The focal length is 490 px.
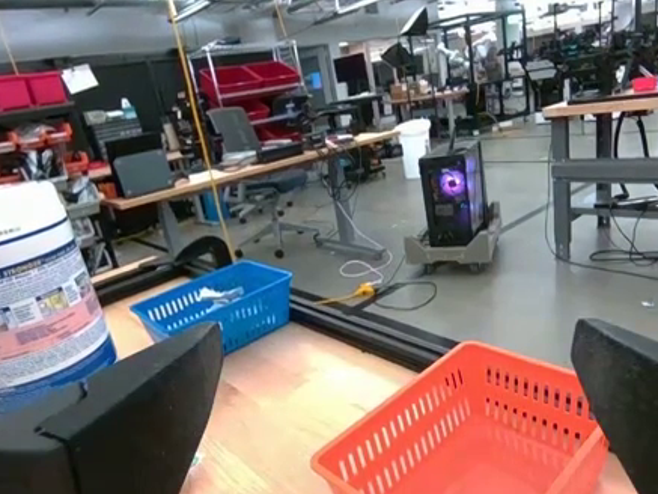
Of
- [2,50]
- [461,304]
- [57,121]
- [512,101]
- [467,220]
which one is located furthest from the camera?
[512,101]

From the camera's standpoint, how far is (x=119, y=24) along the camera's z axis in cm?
430.4

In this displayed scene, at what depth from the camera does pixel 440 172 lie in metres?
2.430

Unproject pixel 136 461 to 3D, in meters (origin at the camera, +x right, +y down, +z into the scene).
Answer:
(-0.029, 0.033, 0.074)

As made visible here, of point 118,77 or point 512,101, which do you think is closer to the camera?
point 118,77

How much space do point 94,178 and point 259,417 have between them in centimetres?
184.4

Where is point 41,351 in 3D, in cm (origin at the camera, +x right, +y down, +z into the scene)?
(-18.6, 6.8, 32.0)

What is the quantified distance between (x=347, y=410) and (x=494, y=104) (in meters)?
4.749

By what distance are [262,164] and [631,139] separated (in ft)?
7.116

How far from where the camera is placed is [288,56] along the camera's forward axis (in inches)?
172.97

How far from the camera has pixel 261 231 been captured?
3.683 meters

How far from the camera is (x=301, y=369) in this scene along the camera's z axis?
46.5cm

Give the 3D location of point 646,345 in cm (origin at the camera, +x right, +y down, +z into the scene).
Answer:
(5.8, 1.8, 8.5)

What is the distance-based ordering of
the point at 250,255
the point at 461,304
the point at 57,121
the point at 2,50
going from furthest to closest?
the point at 2,50, the point at 250,255, the point at 461,304, the point at 57,121

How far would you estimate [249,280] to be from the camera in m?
0.619

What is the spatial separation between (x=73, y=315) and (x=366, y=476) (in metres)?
0.218

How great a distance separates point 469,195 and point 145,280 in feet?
6.356

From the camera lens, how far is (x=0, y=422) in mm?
64

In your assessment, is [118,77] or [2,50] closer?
[118,77]

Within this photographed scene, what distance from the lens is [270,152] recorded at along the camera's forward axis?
2.523m

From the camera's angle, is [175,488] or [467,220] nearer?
[175,488]

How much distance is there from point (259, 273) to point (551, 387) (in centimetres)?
37.9

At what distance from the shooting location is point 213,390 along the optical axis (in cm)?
10.4
